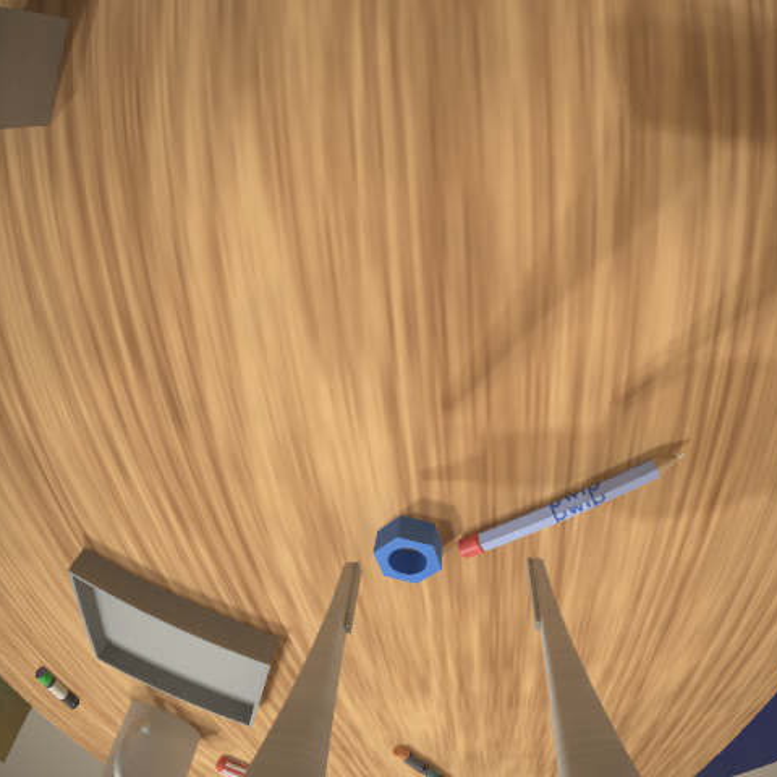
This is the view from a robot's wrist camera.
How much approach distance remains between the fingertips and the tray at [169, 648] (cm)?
3.7 centimetres

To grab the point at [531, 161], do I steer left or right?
right

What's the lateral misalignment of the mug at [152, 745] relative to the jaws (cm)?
28.1 centimetres left

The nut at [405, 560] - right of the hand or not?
no

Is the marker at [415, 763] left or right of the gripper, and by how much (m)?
0.033 metres left

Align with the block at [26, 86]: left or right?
left

